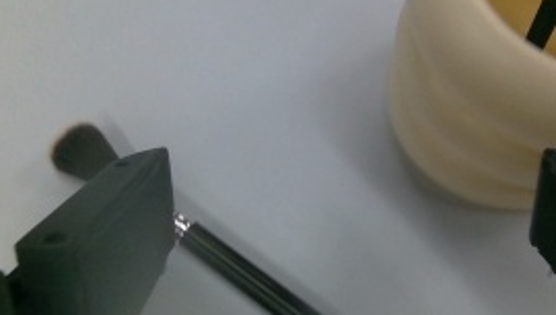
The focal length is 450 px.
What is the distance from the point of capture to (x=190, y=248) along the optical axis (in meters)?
0.194

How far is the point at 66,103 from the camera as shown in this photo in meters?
0.232

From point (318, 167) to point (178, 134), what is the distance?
2.73 inches

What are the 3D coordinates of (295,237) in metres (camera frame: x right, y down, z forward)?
(0.008, 0.035, 0.197)

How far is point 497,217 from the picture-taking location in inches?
7.44

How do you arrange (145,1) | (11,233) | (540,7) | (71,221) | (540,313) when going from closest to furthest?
(71,221) → (540,7) → (540,313) → (11,233) → (145,1)

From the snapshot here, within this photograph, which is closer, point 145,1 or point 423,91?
point 423,91

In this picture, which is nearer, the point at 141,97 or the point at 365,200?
the point at 365,200

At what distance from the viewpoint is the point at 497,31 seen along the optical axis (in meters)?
0.112

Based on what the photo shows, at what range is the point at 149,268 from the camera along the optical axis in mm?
89

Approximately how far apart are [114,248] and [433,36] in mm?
103

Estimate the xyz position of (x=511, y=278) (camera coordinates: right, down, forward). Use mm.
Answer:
(98, 51, 181)

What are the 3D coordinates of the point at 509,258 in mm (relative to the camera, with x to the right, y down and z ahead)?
(99, 43, 183)

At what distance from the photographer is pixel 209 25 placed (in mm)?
237

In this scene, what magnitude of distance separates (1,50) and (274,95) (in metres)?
0.151

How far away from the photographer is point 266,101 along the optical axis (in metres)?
0.219

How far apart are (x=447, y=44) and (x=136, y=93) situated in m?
0.159

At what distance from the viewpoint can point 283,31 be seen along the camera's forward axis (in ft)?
0.758

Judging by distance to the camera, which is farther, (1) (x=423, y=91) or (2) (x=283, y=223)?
(2) (x=283, y=223)

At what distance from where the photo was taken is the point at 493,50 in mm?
113

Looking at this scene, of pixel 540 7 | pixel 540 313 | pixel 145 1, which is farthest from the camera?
pixel 145 1

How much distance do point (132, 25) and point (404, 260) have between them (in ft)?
0.598

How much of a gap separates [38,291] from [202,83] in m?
0.171
